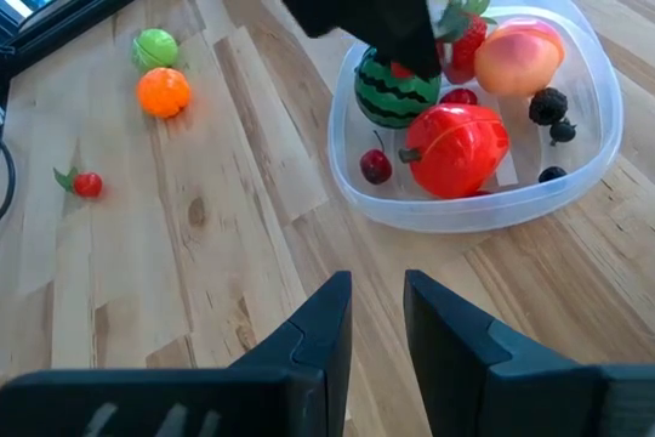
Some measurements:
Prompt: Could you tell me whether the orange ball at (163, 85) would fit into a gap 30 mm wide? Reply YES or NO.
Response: NO

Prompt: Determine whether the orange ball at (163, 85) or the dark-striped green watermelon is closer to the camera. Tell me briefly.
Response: The dark-striped green watermelon is closer to the camera.

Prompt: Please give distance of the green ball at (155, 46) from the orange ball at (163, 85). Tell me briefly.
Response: It comes to 83 mm.

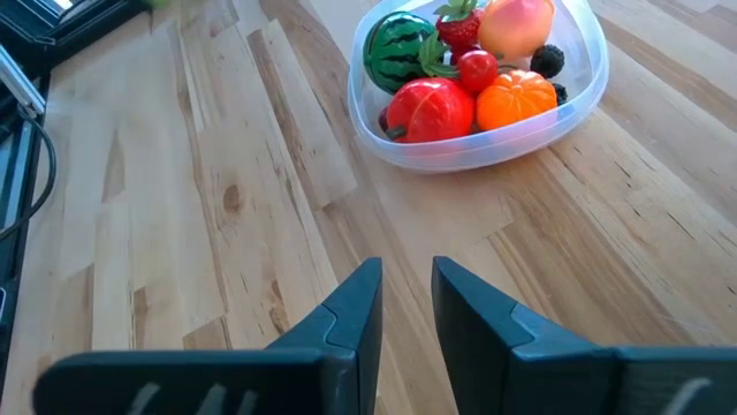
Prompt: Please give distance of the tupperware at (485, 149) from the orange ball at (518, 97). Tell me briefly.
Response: It comes to 44 mm.

